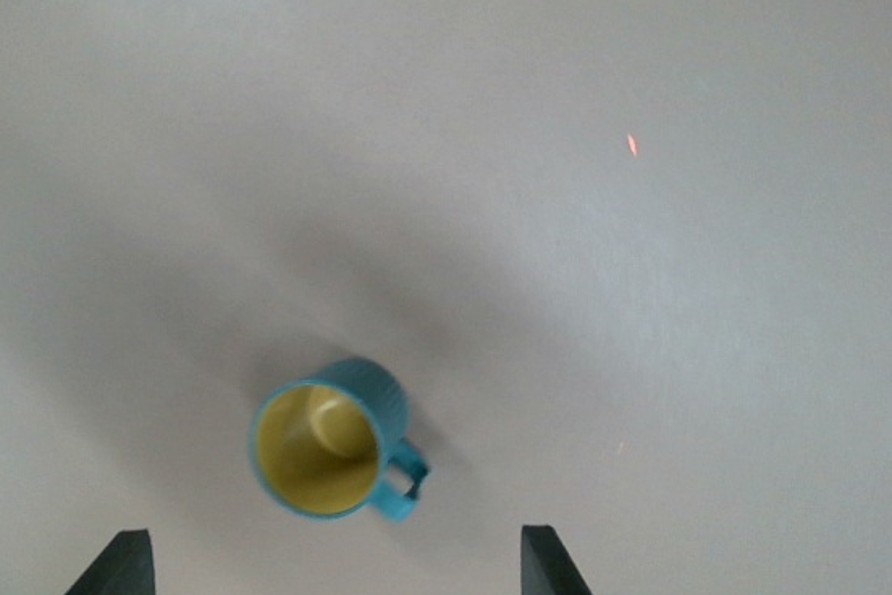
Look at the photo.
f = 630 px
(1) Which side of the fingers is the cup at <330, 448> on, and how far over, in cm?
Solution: 2.0 centimetres left
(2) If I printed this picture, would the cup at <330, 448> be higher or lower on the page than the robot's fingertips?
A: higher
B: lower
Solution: A
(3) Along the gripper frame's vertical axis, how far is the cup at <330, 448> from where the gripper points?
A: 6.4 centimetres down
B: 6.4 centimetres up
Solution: A
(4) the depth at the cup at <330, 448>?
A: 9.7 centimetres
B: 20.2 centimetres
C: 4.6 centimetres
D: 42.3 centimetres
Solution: D
